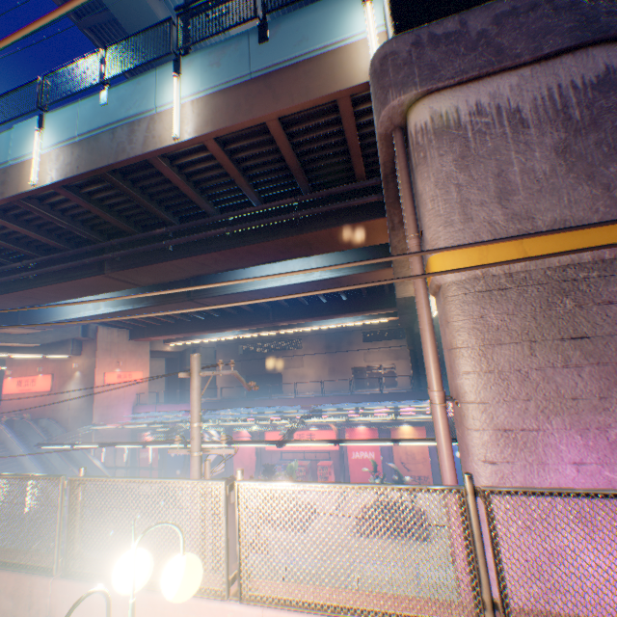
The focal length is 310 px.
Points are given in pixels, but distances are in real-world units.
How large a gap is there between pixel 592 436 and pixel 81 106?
13.9m

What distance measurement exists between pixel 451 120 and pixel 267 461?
91.7 ft

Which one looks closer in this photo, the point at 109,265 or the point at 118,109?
the point at 118,109

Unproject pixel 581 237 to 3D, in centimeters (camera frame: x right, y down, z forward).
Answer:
(383, -99, 432)

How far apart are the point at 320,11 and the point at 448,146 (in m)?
5.16

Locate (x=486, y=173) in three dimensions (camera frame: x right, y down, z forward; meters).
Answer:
(2.79, -2.12, 4.83)

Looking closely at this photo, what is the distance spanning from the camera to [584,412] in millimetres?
4039

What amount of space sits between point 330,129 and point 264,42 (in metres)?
2.49

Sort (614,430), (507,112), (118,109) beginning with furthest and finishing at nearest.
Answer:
(118,109)
(507,112)
(614,430)

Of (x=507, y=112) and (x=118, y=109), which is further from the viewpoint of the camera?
(x=118, y=109)

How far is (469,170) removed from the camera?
491 cm

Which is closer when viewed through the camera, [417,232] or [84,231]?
[417,232]

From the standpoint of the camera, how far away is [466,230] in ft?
15.7

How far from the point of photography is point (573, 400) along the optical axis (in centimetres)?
409

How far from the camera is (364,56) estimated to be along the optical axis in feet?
21.9

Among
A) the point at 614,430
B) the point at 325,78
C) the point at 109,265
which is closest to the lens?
the point at 614,430

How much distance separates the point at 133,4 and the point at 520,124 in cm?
2160

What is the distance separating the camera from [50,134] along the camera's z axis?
938 centimetres

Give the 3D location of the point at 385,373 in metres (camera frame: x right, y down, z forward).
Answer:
(11.68, 9.92, 47.03)

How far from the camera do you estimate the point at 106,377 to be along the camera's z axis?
1156 inches

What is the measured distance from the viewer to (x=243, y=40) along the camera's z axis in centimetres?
773

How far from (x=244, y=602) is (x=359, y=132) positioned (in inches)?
372

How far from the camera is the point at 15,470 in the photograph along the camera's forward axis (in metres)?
22.8
